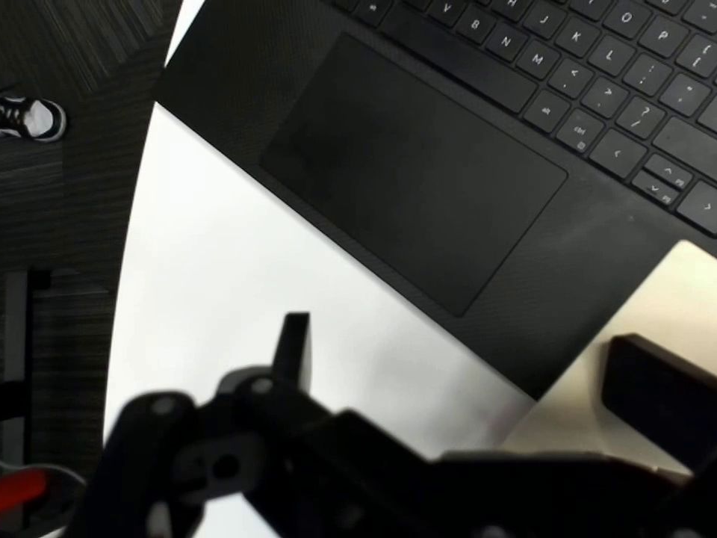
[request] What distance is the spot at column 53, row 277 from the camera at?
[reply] Approximately 1469 millimeters
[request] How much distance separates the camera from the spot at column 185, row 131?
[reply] Approximately 351 millimeters
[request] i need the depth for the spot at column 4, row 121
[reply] Approximately 1485 millimeters
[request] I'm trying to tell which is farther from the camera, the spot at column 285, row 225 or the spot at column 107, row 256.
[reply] The spot at column 107, row 256
